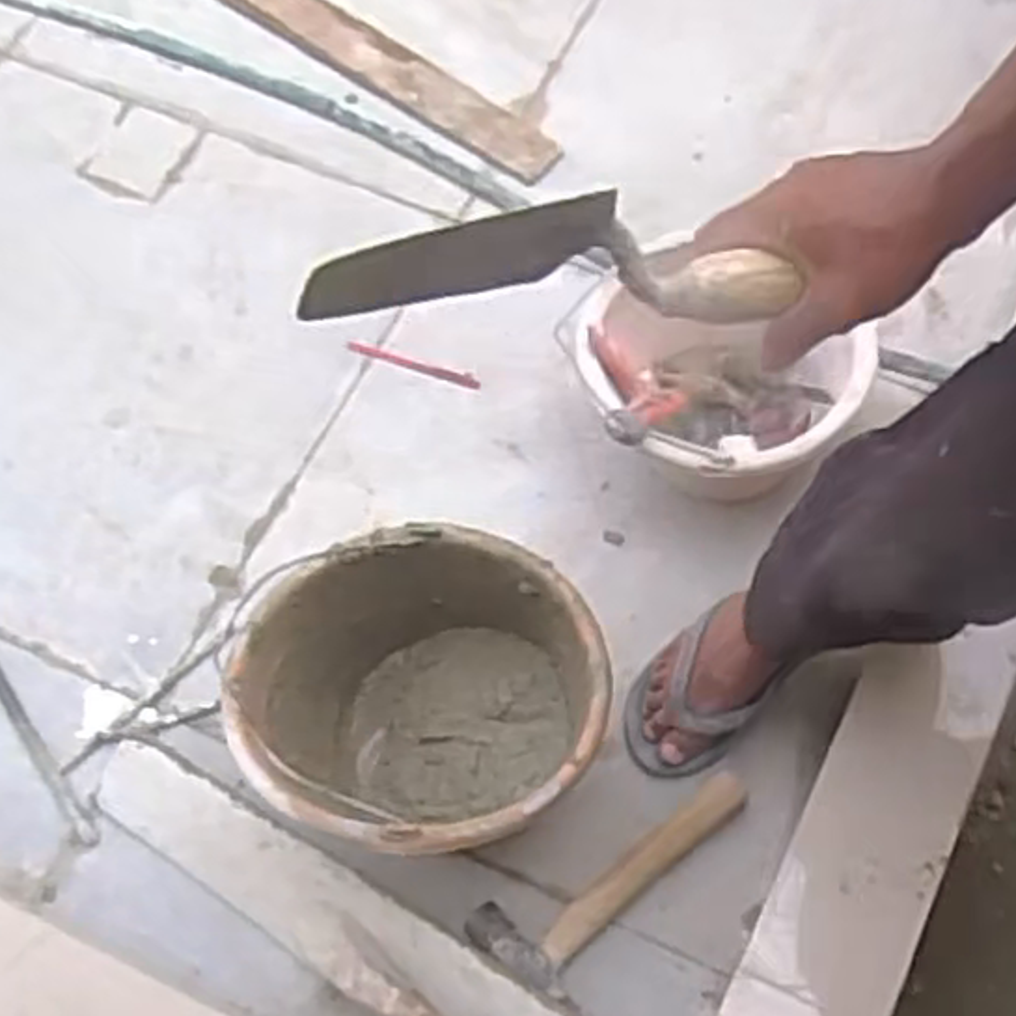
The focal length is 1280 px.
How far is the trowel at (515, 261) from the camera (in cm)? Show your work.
Edge pixels: (303, 284), (801, 281)
Physical size ≈ 21.4 cm
Apparent size = √((801 - 303)² + (284 - 281)²) = 498 px
Depth = focal length × physical size / apparent size = 1280 × 21.4 / 498 = 55.0 cm
